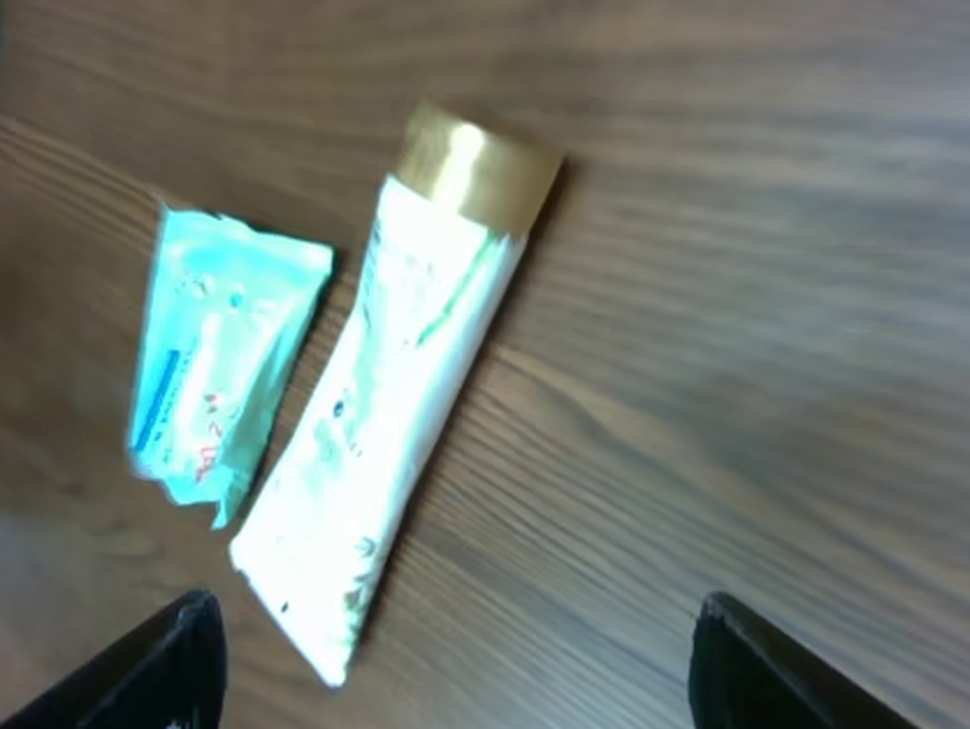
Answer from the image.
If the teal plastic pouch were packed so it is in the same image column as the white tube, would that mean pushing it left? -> no
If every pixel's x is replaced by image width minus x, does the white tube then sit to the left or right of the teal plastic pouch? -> left
